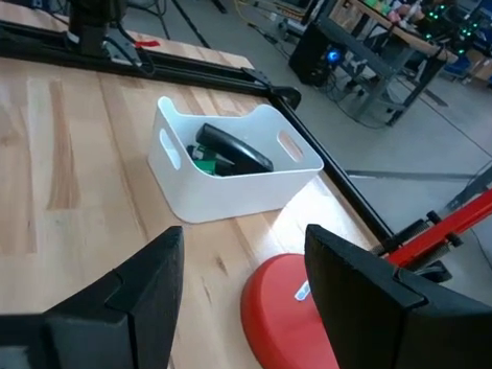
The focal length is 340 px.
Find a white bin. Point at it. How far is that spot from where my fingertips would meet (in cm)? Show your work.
Where the fingertips would meet: at (252, 244), depth ≈ 10.9 cm
White bin: at (206, 198), depth ≈ 35.8 cm
Forward = object depth - fingertip depth = 35.8 - 10.9 = 24.9 cm
Right of the fingertips ≈ -2.4 cm
Down from the fingertips ≈ -0.6 cm
Straight-line distance = √(forward² + right² + down²) = √(24.9² + (-2.4)² + (-0.6)²) = 25.0 cm
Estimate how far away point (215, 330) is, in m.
0.307
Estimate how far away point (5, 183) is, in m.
0.332
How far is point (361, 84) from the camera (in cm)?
338.8
